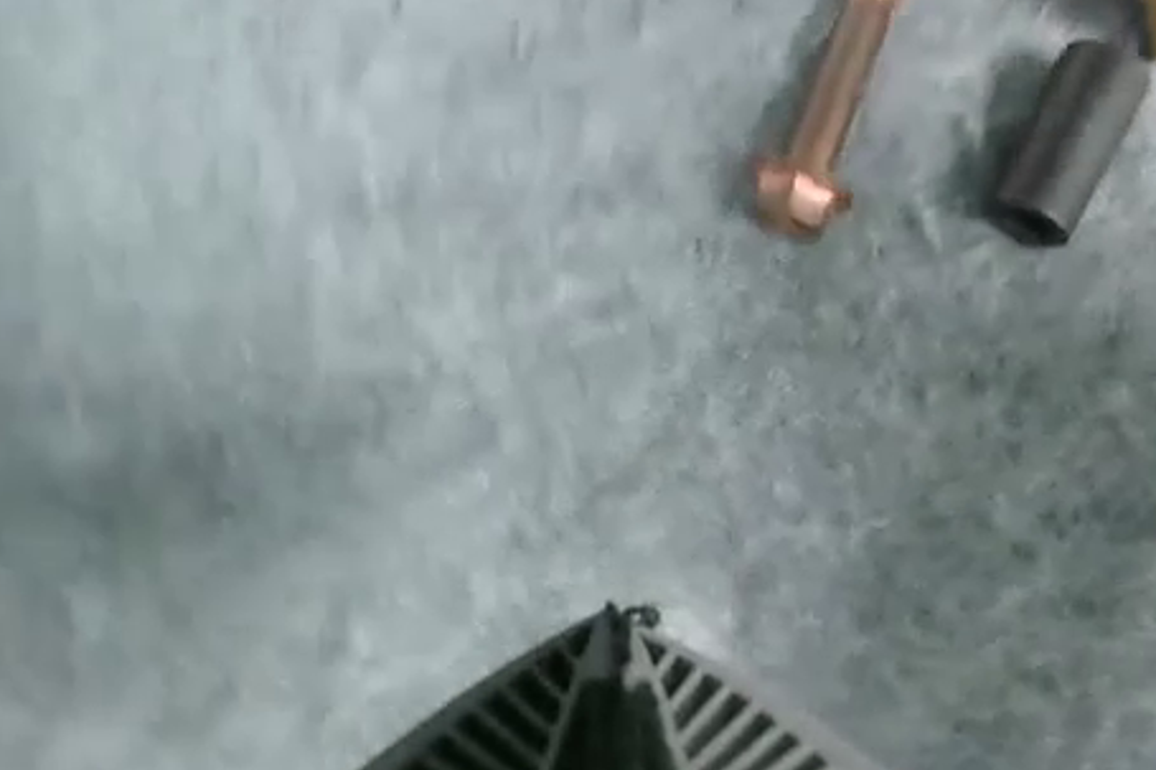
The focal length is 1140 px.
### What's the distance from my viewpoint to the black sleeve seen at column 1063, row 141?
205 mm

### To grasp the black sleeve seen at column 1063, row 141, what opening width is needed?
15 mm

